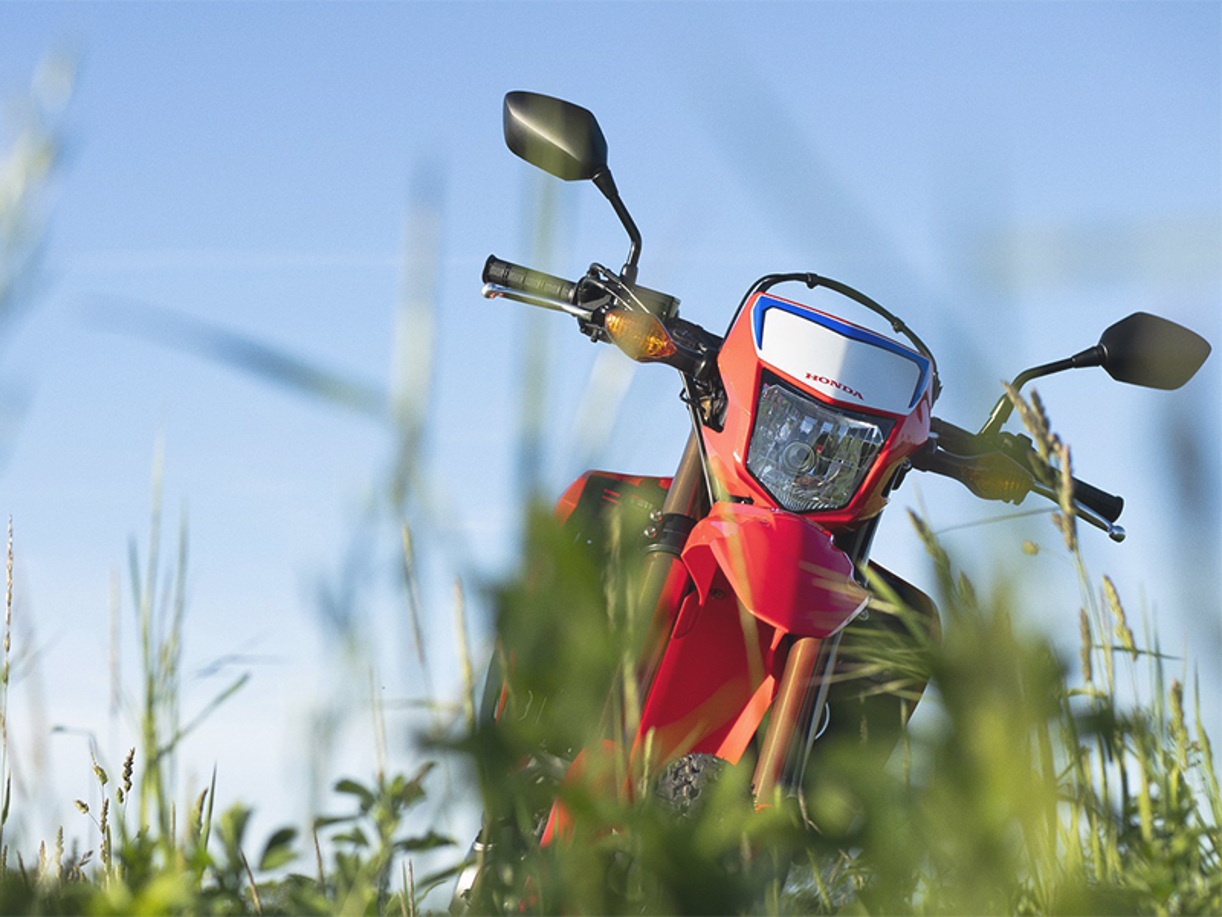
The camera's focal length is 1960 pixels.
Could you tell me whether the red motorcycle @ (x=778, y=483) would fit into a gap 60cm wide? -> no
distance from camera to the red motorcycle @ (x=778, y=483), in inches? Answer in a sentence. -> Looking through the camera, the red motorcycle @ (x=778, y=483) is about 95.4in away.
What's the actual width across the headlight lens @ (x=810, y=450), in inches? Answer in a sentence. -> In reality, the headlight lens @ (x=810, y=450) is 5.9in wide.
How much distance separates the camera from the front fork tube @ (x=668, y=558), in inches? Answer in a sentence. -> The z-distance from the camera to the front fork tube @ (x=668, y=558) is 94.7in.
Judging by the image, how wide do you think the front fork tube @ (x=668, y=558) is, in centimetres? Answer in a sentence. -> Width-wise, the front fork tube @ (x=668, y=558) comes in at 5.1cm.
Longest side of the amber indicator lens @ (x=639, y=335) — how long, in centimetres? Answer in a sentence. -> End to end, the amber indicator lens @ (x=639, y=335) spans about 9.6cm.
